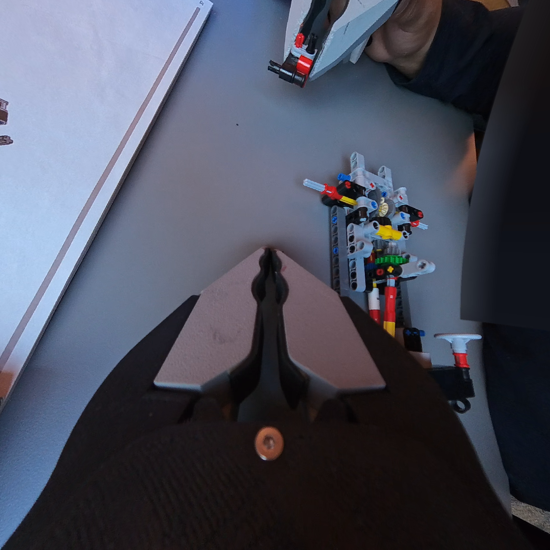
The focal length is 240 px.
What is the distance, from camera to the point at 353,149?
222 mm

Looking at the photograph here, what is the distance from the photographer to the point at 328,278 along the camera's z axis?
176 millimetres

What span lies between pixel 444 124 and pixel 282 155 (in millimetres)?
289

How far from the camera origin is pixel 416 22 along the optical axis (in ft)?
0.727

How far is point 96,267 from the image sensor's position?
112mm

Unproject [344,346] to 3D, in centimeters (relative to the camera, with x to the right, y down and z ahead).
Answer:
(2.1, 2.2, 7.6)

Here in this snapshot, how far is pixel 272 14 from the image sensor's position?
20.7cm

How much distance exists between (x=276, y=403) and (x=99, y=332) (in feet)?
0.316

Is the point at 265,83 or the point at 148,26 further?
the point at 265,83

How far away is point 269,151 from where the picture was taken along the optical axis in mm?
175

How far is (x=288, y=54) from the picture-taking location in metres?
0.157

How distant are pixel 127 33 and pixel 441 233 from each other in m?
0.308

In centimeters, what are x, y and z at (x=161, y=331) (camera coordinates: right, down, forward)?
(-3.8, 1.9, 8.0)

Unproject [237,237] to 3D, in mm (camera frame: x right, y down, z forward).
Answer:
(-23, -23, 148)

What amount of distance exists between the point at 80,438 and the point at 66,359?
0.205 ft

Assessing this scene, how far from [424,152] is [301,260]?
0.236 meters

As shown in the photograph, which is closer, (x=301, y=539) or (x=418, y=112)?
(x=301, y=539)

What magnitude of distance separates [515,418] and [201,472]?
0.301 meters

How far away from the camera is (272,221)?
0.163 meters

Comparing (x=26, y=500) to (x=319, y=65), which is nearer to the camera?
(x=26, y=500)

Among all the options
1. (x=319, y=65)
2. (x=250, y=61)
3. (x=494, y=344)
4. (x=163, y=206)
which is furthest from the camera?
(x=494, y=344)

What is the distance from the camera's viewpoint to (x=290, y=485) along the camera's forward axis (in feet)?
0.146

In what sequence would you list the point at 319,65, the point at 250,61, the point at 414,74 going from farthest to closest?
1. the point at 414,74
2. the point at 250,61
3. the point at 319,65
